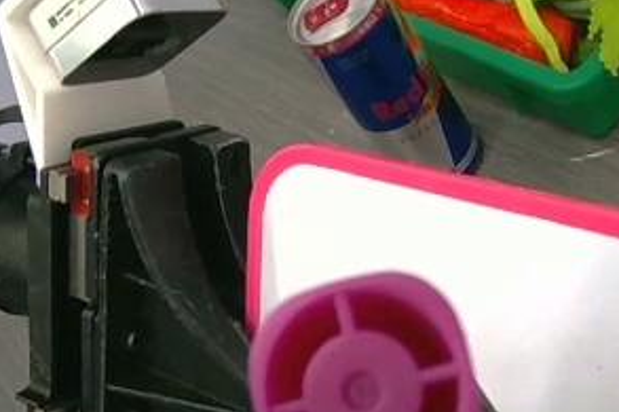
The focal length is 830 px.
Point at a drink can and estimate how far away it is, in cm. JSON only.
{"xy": [347, 24], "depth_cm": 39.2}
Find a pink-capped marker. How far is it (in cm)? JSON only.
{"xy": [366, 398], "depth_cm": 5.9}
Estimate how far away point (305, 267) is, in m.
0.25
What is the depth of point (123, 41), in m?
0.23
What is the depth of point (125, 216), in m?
0.25
